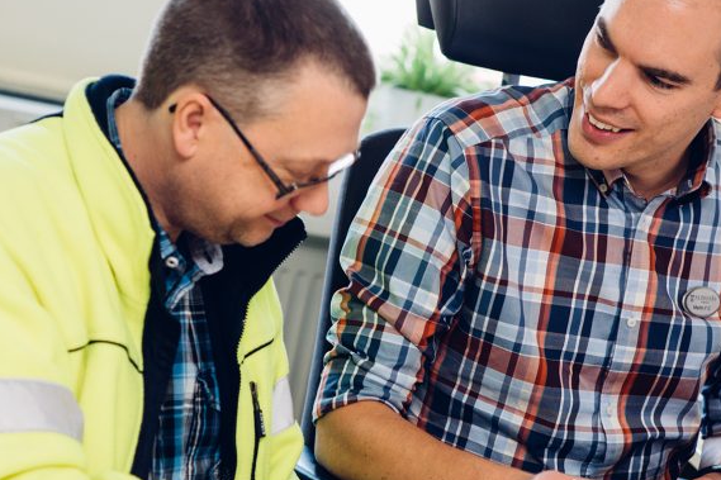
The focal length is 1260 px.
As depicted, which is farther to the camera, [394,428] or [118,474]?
[394,428]

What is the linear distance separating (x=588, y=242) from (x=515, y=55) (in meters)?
0.34

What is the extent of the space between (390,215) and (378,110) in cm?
137

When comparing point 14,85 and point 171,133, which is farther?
point 14,85

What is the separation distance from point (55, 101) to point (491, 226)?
59.4 inches

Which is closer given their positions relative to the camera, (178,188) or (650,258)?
(178,188)

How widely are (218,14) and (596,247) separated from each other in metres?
0.67

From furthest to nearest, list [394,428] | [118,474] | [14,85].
1. [14,85]
2. [394,428]
3. [118,474]

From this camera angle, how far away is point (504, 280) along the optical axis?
5.23ft

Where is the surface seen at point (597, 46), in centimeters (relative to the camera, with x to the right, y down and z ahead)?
(30, -24, 161)

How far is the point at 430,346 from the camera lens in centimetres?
161

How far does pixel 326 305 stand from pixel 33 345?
0.77 m

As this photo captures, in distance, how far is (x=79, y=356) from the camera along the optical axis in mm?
1108

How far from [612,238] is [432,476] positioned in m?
0.43

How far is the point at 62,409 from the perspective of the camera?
1.04 metres

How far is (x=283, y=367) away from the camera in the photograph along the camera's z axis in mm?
1431

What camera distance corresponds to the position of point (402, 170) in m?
1.60

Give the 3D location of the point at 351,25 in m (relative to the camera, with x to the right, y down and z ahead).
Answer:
(-0.01, -0.20, 1.20)

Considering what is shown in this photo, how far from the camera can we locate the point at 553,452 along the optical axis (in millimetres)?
1602

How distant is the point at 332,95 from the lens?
1.18 meters

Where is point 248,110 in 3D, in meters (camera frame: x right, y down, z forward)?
(-0.10, -0.12, 1.16)

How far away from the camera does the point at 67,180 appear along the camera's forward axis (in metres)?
1.16

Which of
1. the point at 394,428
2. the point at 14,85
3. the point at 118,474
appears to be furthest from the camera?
the point at 14,85
